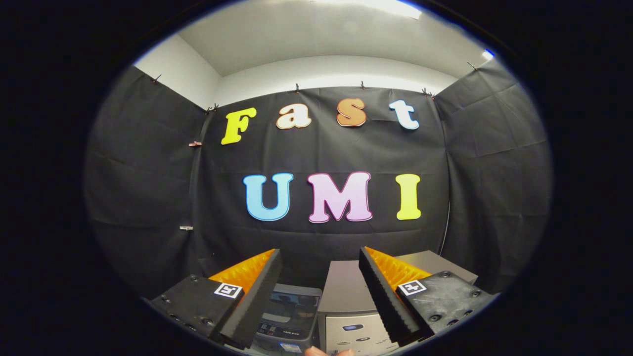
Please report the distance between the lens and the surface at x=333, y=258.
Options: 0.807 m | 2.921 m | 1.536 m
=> 0.807 m
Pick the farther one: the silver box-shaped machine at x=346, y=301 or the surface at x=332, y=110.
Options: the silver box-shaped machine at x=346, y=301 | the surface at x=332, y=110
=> the surface at x=332, y=110
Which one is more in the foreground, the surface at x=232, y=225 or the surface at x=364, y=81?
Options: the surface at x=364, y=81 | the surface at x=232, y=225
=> the surface at x=232, y=225
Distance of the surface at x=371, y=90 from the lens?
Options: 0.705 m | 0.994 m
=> 0.994 m
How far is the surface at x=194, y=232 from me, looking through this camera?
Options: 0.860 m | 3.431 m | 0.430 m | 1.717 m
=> 0.860 m
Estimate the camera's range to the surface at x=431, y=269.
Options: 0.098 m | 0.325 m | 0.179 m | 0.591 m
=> 0.325 m
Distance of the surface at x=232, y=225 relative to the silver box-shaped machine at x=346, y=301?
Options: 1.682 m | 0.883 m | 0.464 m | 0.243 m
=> 0.883 m
